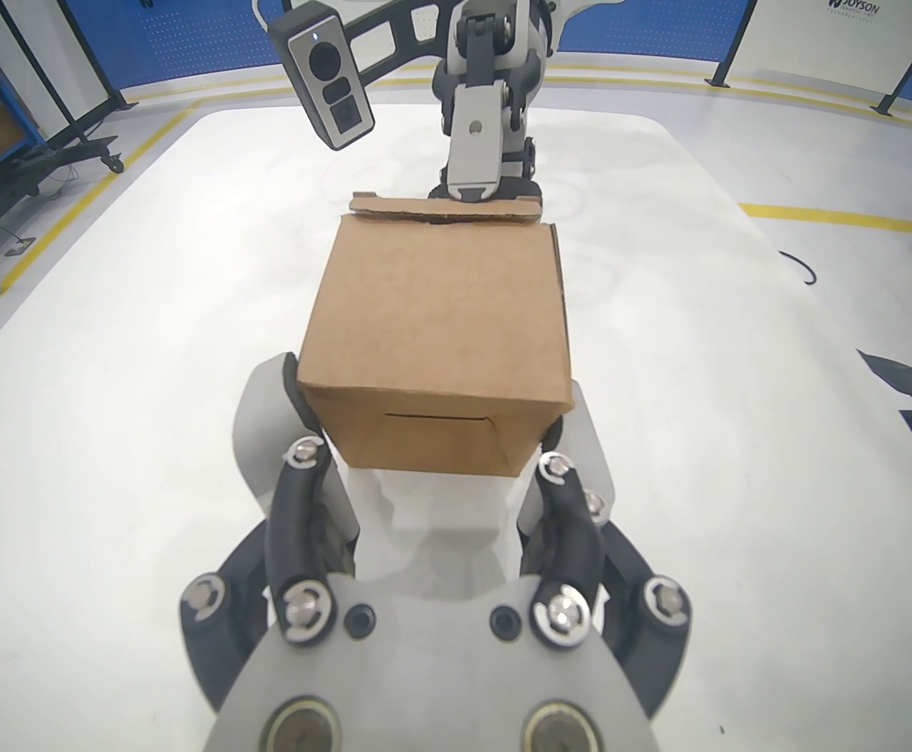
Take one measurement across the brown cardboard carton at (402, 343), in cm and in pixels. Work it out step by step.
Physical size ≈ 7.9 cm
Endpoints: (303, 339), (568, 352)
Size in the image = sqrt((568 - 303)^2 + (352 - 339)^2) = 265 px
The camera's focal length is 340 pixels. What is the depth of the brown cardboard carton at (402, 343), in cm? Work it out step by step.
Depth = focal length * physical size / size in the image = 340 * 7.9 / 265 = 10.1 cm
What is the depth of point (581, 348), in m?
0.21
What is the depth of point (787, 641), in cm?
12.0
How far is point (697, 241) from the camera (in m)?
0.27
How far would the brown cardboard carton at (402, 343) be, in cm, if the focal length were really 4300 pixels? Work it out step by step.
Depth = focal length * physical size / size in the image = 4300 * 7.9 / 265 = 128.2 cm
